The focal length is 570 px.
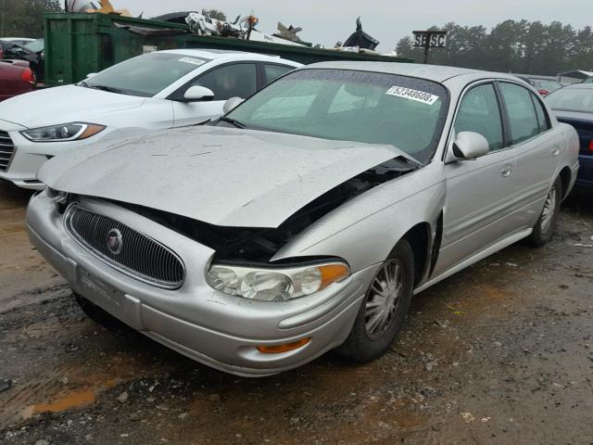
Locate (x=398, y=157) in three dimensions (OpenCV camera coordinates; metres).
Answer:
(0.57, -0.36, 3.18)

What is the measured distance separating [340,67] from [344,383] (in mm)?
2303

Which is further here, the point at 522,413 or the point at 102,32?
the point at 102,32

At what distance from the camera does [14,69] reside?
7309 mm

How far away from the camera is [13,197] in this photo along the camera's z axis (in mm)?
5719

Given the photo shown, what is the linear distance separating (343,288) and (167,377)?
3.40 ft

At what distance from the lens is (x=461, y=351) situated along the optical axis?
3307 millimetres

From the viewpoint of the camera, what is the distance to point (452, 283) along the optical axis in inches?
173

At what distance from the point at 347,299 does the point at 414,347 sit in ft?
3.28

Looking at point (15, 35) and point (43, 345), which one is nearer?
point (43, 345)

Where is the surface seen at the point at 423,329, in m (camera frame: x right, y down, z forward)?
(0.80, 0.67, 3.57)

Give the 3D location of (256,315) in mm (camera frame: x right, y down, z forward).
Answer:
(-159, 367, 2244)

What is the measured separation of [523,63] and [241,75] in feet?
226

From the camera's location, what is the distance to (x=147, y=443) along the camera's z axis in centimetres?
236

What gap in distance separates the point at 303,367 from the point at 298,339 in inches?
27.8

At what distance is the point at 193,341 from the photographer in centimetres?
234

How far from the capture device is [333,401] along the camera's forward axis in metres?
2.73

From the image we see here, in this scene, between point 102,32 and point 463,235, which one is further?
point 102,32

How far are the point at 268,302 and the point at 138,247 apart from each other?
0.64 meters

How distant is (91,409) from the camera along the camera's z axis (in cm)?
255

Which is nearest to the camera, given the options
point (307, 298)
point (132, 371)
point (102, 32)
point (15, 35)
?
point (307, 298)

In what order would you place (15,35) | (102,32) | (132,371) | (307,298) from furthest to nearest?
(15,35)
(102,32)
(132,371)
(307,298)

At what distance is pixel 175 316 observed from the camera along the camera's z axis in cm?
232
